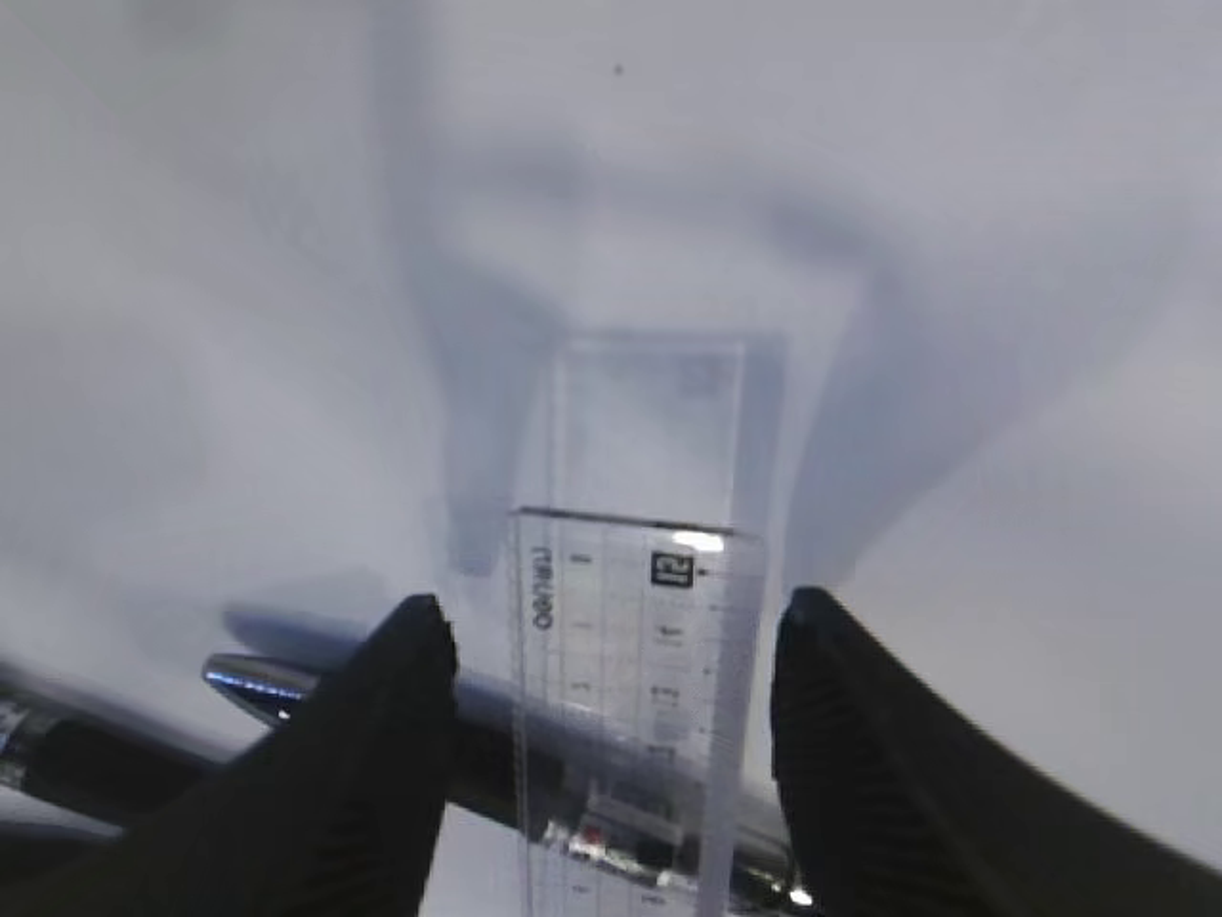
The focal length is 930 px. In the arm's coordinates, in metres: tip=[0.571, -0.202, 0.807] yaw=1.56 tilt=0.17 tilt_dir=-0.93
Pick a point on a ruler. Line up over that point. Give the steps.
Ruler: pixel (629, 652)
Where the gripper would land: (605, 618)
Offset right in the image ≈ 0.003 m
Offset up in the image ≈ 0.002 m
Image right, in the arm's axes = (cos(yaw), sin(yaw)) = (cos(1.56), sin(1.56)) = (0.011, 1.000)
Image up, in the arm's axes = (-sin(yaw), cos(yaw)) = (-1.000, 0.011)
Move = offset right · image right + offset up · image up = 0.003 · (0.011, 1.000) + 0.002 · (-1.000, 0.011) = (-0.002, 0.003) m
Target = tip + move = (0.571, -0.202) + (-0.002, 0.003) = (0.569, -0.199) m
Length of the move = √((-0.002)² + 0.003²) = 0.004 m
Already lined up (within 0.02 m)? 0.004 < 0.02, so yes
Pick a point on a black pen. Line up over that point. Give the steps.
Black pen: pixel (489, 768)
Where the gripper would land: (605, 618)
Offset right in the image ≈ -0.017 m
Offset up in the image ≈ -0.029 m
Image right, in the arm's axes = (cos(yaw), sin(yaw)) = (cos(1.56), sin(1.56)) = (0.011, 1.000)
Image up, in the arm's axes = (-sin(yaw), cos(yaw)) = (-1.000, 0.011)
Move = offset right · image right + offset up · image up = -0.017 · (0.011, 1.000) + (-0.029) · (-1.000, 0.011) = (0.029, -0.017) m
Target = tip + move = (0.571, -0.202) + (0.029, -0.017) = (0.600, -0.219) m
Length of the move = √(0.029² + (-0.017)²) = 0.034 m
Already lined up (within 0.02 m)? 0.034 ≥ 0.02, so no
